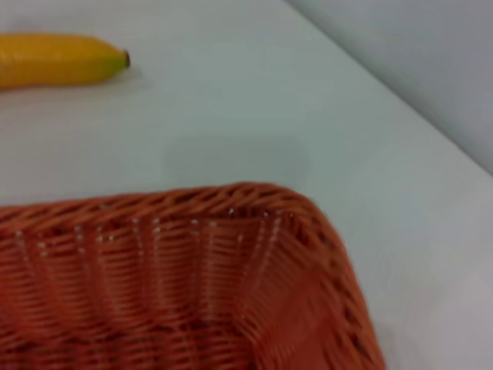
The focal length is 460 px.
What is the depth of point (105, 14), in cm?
43.3
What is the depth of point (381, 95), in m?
0.406
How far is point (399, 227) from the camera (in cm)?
32.8
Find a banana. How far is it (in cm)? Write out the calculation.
Pixel: (33, 58)
Endpoints: (65, 35), (65, 85)
Apparent span = 85 - 35 = 50 px
Real span: about 3.8 cm
Distance from the camera = focal length * real span / apparent span = 460 * 3.8 / 50 = 35.0 cm
